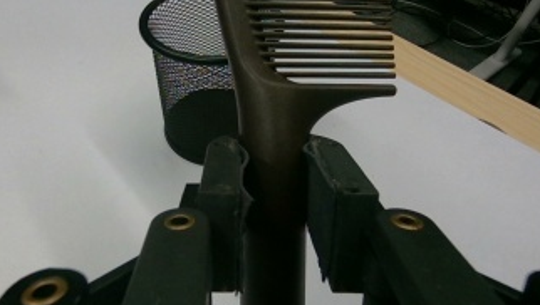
**Question:** What depth does the camera see the point at <267, 228> at? A rough figure will do.
**Answer:** Approx. 10 centimetres.

**Question:** What distance separates the point at <448, 185> from the camera? A rough figure will do.
**Answer:** Approx. 28 centimetres.

**Question:** What's the range from the camera to the point at <272, 149>? A rough figure will do.
**Answer:** Approx. 10 centimetres.

**Question:** Distance of the point at <83, 79> relative to the dark brown comb at <282, 69>? A rough figure will do.
**Answer:** Approx. 29 centimetres.

**Question:** How far from the point at <88, 104> is the point at <366, 280>? A rough figure will do.
**Answer:** Approx. 29 centimetres.

**Question:** How far off is the point at <366, 280> from whoever took this picture? A rough figure will do.
**Answer:** Approx. 8 centimetres.

